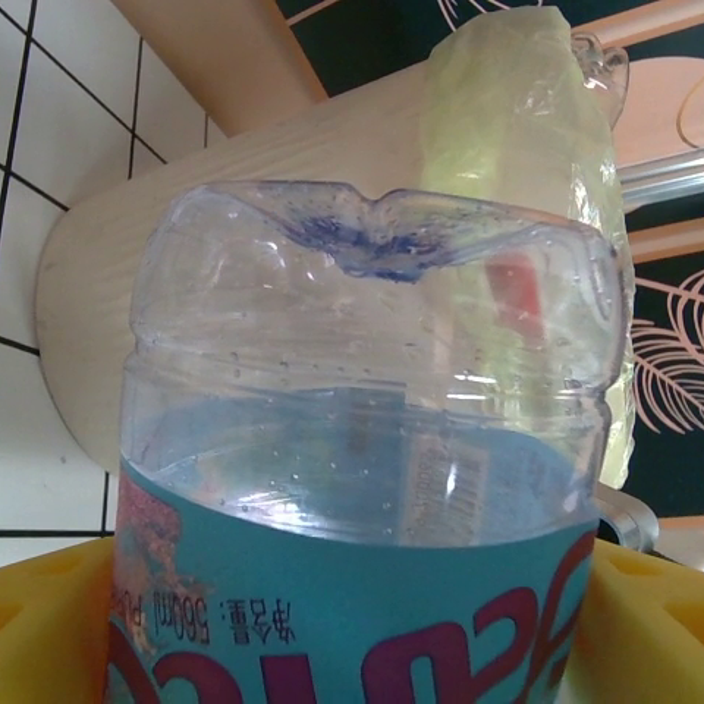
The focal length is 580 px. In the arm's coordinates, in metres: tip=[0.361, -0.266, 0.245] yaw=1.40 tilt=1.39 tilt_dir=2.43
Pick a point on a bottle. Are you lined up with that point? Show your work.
Bottle: at (343, 502)
Where the gripper would land if lowered straight down: left of the picture
Offset right in the picture: about -0.031 m (as if seen from straight overhead; perspective puts the point's pixel right of the landing spot)
Offset up in the picture: about 0.001 m
Picture right, in the arm's axes = (cos(yaw), sin(yaw)) = (cos(1.40), sin(1.40)) = (0.170, 0.985)
Picture up, in the arm's axes = (-sin(yaw), cos(yaw)) = (-0.985, 0.170)
Move = offset right * picture right + offset up * picture up = -0.031 * (0.170, 0.985) + 0.001 * (-0.985, 0.170) = (-0.006, -0.030) m
Target = tip + move = (0.361, -0.266) + (-0.006, -0.030) = (0.355, -0.296) m
Distance to move = sqrt((-0.006)^2 + (-0.030)^2) = 0.031 m
Lined up (within 0.02 m)? 0.031 >= 0.02, so no
